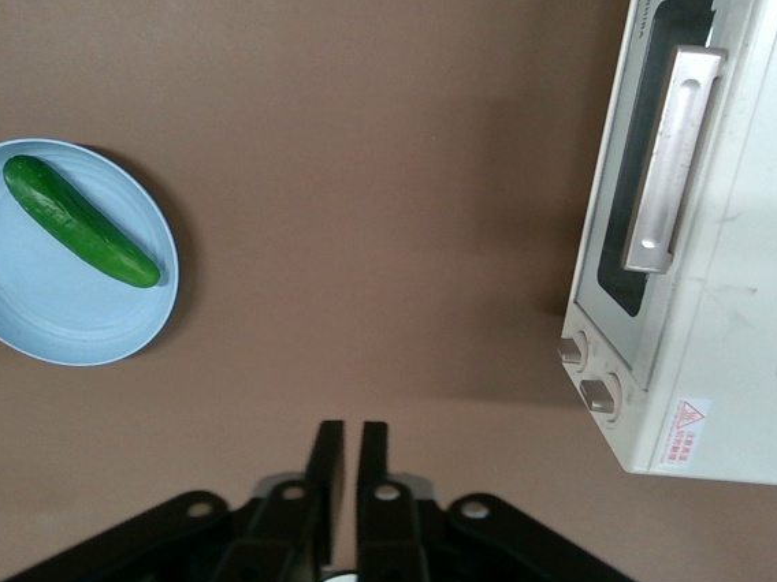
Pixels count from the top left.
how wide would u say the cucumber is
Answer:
4.3 cm.
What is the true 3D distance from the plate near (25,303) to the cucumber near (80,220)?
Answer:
13.0 cm.
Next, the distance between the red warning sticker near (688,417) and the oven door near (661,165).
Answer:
16.7 cm.
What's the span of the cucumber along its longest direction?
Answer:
15.9 cm.
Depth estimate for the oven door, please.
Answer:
30.9 cm.
